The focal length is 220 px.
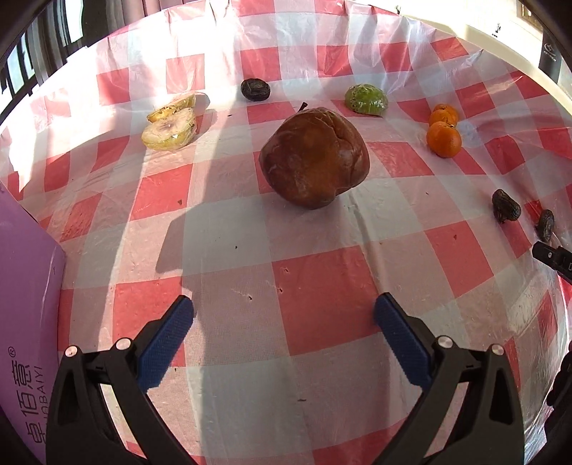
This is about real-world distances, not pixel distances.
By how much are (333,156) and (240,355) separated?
113mm

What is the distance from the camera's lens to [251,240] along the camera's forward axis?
5.43 inches

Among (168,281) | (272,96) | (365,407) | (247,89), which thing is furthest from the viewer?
(272,96)

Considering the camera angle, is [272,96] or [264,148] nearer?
[264,148]

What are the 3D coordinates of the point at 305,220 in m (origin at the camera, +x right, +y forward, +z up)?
(0.014, 0.146, 0.010)

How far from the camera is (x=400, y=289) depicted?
0.383 ft

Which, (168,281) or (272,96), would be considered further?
(272,96)

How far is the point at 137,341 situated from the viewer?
65 millimetres

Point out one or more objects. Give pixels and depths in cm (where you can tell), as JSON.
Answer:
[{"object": "dark wrinkled fruit", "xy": [255, 89], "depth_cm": 24.2}, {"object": "big brown shrivelled fruit", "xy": [315, 157], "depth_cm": 10.9}, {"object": "purple box", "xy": [24, 322]}, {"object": "red-and-white checked tablecloth", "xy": [321, 286], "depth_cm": 12.1}]

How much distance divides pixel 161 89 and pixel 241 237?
0.259 metres

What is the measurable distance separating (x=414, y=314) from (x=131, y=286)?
7.10 inches

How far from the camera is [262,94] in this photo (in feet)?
0.804

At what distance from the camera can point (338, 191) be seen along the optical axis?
0.400 feet

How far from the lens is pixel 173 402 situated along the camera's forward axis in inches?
3.25

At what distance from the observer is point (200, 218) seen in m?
0.149

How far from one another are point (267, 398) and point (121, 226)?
0.167 metres

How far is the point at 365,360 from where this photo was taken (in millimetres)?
96

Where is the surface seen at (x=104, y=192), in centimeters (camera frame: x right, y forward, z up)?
(-19.3, 17.4, 4.5)
